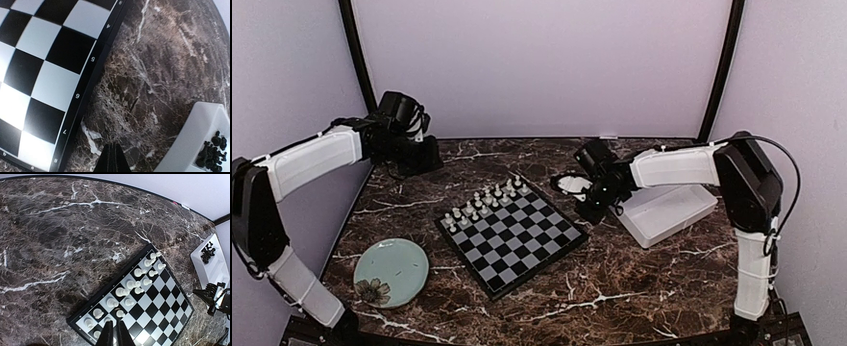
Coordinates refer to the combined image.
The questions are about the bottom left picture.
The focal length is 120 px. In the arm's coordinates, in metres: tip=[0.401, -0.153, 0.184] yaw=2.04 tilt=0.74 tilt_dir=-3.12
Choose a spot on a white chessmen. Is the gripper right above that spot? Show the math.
White chessmen: pixel (130, 284)
Going straight down, the gripper lands at: (86, 305)
Offset right in the image: about 0.097 m
Offset up in the image: about 0.044 m
Image right, in the arm's axes = (cos(yaw), sin(yaw)) = (cos(2.04), sin(2.04)) = (-0.452, 0.892)
Image up, in the arm's axes = (-sin(yaw), cos(yaw)) = (-0.892, -0.452)
Move = offset right * image right + offset up * image up = 0.097 * (-0.452, 0.892) + 0.044 * (-0.892, -0.452) = (-0.083, 0.067) m
Target = tip + move = (0.401, -0.153) + (-0.083, 0.067) = (0.318, -0.086) m
Distance to move = sqrt((-0.083)^2 + 0.067^2) = 0.107 m
Lined up (within 0.02 m)? 0.107 >= 0.02, so no
